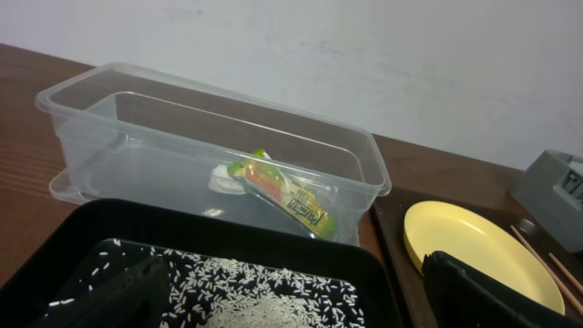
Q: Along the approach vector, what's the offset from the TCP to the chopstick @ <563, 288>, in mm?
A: ~191 millimeters
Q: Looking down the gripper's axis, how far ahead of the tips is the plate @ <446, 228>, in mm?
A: ~257 millimeters
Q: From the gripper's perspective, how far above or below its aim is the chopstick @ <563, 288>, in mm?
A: Down by 228 millimeters
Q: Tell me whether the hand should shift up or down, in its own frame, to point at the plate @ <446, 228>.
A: Down
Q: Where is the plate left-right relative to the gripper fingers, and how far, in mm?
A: Right by 212 millimeters
